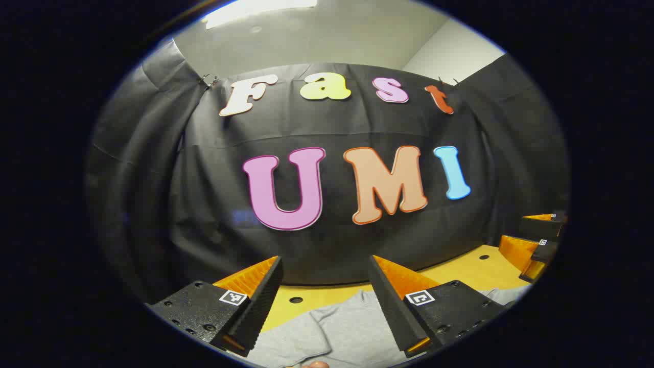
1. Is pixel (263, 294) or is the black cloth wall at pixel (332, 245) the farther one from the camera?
I think the black cloth wall at pixel (332, 245).
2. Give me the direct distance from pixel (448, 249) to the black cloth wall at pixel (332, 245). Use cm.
Approximately 52.8 cm.
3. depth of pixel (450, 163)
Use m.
0.587 m or so.
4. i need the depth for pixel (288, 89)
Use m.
Somewhere near 0.684 m.
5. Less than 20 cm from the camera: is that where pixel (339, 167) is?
no
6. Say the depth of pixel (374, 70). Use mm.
Depth: 709 mm.
